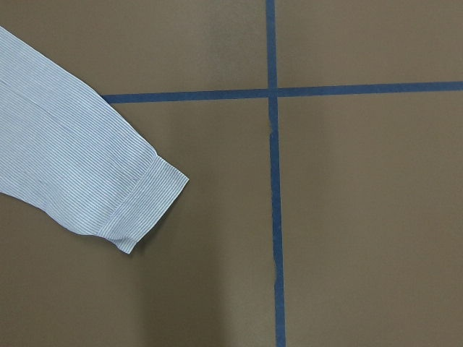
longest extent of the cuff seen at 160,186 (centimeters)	10.3
